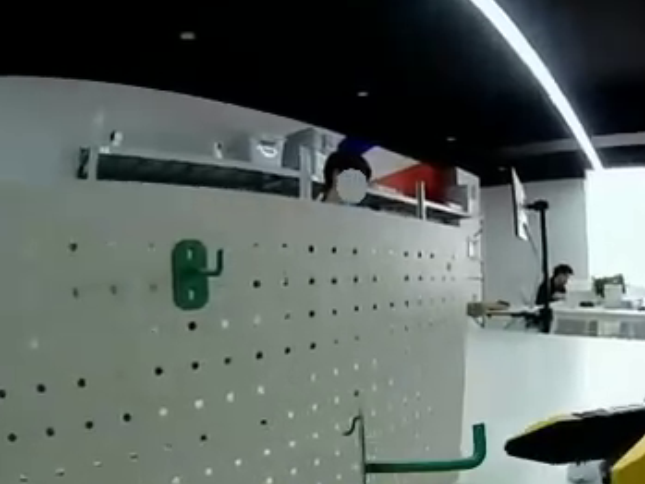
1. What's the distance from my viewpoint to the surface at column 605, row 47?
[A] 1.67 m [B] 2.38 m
B
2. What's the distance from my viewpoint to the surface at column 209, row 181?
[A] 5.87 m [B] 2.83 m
B
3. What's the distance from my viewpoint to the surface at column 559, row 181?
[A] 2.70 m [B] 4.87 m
B
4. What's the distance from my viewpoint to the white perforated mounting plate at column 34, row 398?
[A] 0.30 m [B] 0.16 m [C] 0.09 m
B
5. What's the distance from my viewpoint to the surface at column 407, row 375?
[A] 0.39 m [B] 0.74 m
A
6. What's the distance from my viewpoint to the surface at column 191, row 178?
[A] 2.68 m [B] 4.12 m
A
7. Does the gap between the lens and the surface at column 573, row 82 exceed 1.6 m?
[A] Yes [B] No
A
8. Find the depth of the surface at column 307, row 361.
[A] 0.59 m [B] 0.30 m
B
